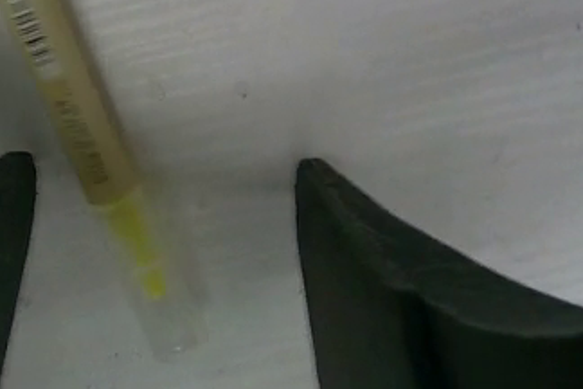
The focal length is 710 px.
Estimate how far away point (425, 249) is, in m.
0.094
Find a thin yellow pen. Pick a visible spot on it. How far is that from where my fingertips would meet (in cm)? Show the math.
Where the fingertips would meet: pixel (161, 170), depth ~ 14.9 cm
Thin yellow pen: pixel (47, 71), depth ~ 14.1 cm
Forward = object depth - fingertip depth = 14.1 - 14.9 = -0.8 cm
Right of the fingertips ~ -2.3 cm
Down from the fingertips ~ -2.1 cm
Total distance = sqrt(forward**2 + right**2 + down**2) = sqrt((-0.8)**2 + (-2.3)**2 + (-2.1)**2) = 3.2 cm
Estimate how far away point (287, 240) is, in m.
0.153
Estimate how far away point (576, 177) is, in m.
0.145
